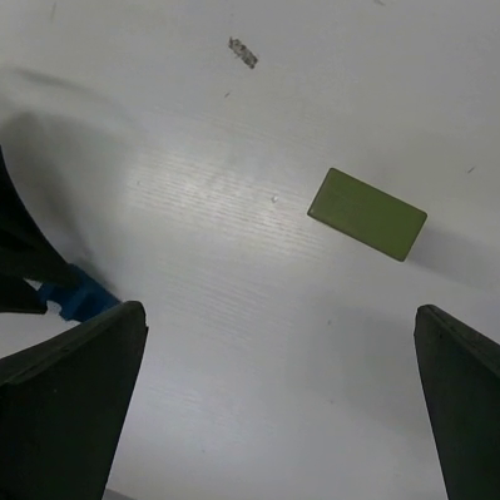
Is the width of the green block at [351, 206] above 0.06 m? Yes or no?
No.

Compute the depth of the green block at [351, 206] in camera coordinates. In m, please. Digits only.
0.271

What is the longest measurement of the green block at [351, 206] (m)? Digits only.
0.058

